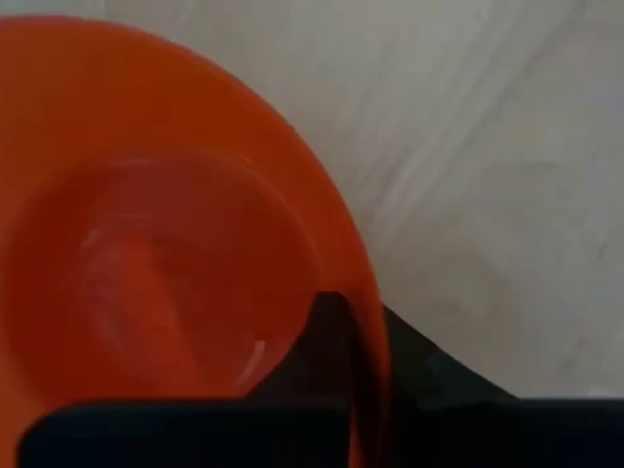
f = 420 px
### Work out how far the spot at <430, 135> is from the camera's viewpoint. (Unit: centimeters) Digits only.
11.5

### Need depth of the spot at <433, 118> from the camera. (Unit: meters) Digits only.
0.114

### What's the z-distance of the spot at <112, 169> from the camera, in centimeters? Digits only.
10.7

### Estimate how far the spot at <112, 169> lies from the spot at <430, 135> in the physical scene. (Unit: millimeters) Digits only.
84

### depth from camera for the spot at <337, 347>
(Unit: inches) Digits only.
2.9

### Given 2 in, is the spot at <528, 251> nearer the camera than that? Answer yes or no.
no

